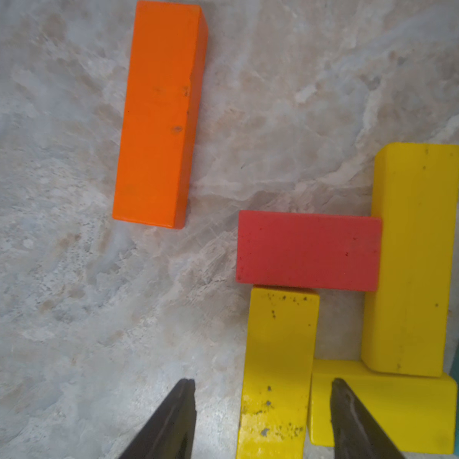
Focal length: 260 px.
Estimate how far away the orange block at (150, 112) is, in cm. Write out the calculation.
Physical size ≈ 3.2 cm
Opposite edges: (124, 109), (197, 118)
Size in the image = √((197 − 124)² + (118 − 109)²) = 74 px
Distance = focal length × physical size / size in the image = 260 × 3.2 / 74 = 11.2 cm
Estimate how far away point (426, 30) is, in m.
0.12
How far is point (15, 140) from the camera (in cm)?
13.4
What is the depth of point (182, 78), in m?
0.11
